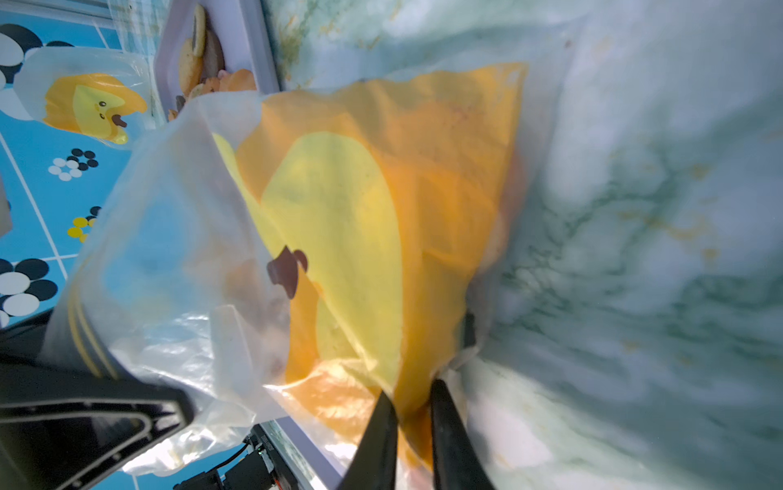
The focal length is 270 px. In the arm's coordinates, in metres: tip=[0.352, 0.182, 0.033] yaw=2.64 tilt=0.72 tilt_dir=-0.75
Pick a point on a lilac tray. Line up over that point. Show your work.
Lilac tray: at (229, 26)
Spot straight below the gripper: (448, 356)
Error right in the image ≈ -0.165 m
Error up in the image ≈ 0.145 m
Image right, in the arm's axes = (cos(yaw), sin(yaw)) = (cos(2.64), sin(2.64)) = (-0.877, 0.481)
Image up, in the arm's axes = (-sin(yaw), cos(yaw)) = (-0.481, -0.877)
Move = error right · image right + error up · image up = -0.165 · (-0.877, 0.481) + 0.145 · (-0.481, -0.877) = (0.075, -0.207) m
Target = tip + move = (0.352, 0.182) + (0.075, -0.207) = (0.427, -0.025) m
Distance to move = √(0.075² + (-0.207)²) = 0.220 m
Lined up before the move (within 0.02 m)? 0.220 ≥ 0.02, so no
